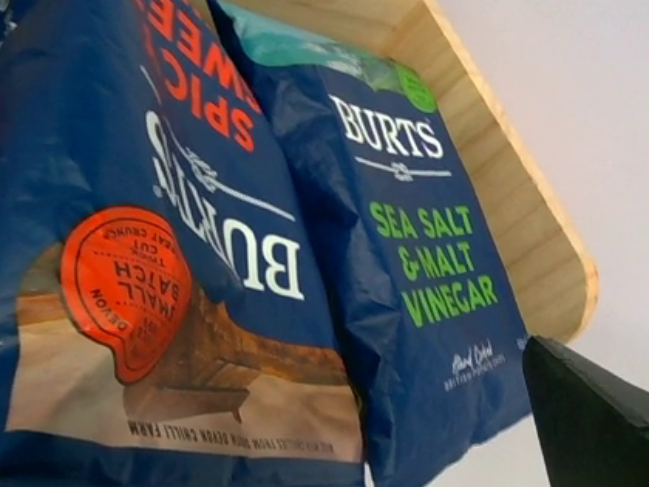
distance from camera to point (303, 362) (cm) ... 16.0
point (538, 364) camera distance (cm) ... 13.6
camera depth of point (413, 22) (cm) ... 32.1
greater camera distance (point (387, 87), point (601, 132)) ... point (601, 132)
point (611, 197) depth value (cm) ... 36.1
distance point (496, 374) to point (601, 132) (cm) ... 18.5
viewer distance to point (496, 374) (cm) ... 24.0
